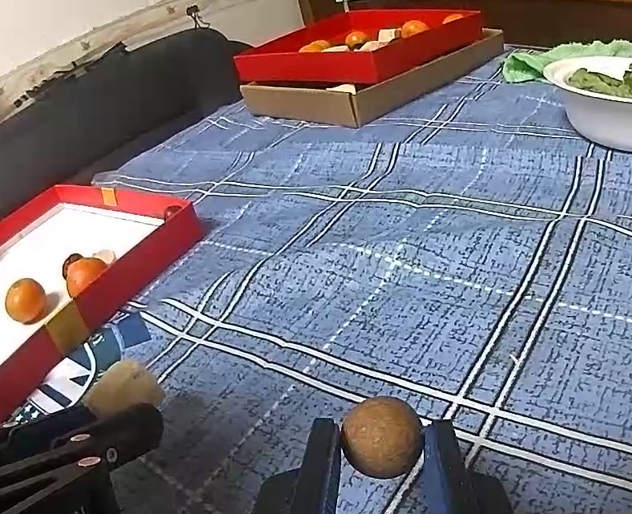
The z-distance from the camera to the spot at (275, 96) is 549 mm.
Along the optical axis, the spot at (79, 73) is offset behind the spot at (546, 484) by 1123 mm.
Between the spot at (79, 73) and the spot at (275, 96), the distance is 1030 mm.
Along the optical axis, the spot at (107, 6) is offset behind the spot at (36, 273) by 919 mm.
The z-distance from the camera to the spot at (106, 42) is 1335 mm.
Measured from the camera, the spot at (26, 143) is 1119 mm away.
